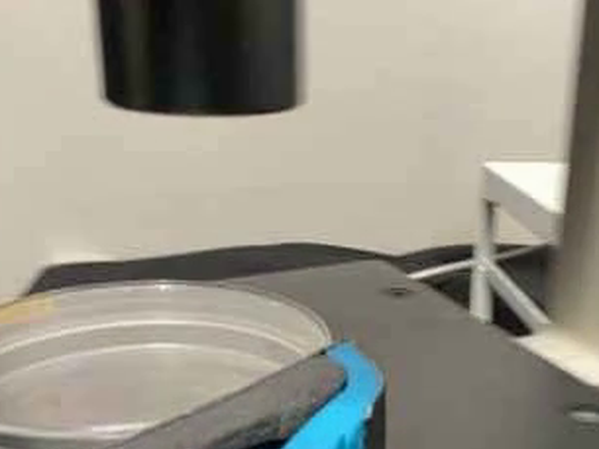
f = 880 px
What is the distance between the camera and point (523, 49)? 37.6 in
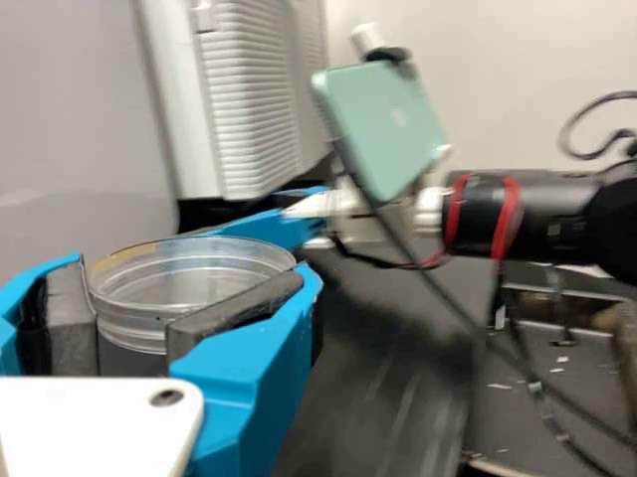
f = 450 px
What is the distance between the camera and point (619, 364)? 16.0 in
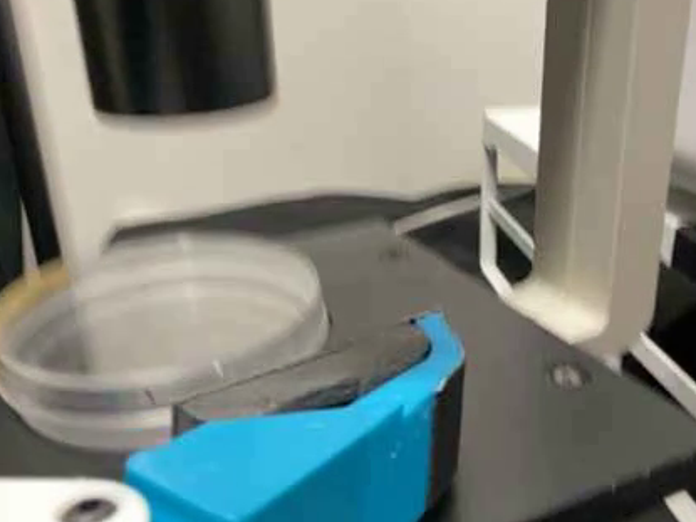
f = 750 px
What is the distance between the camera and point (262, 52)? 6.5 in
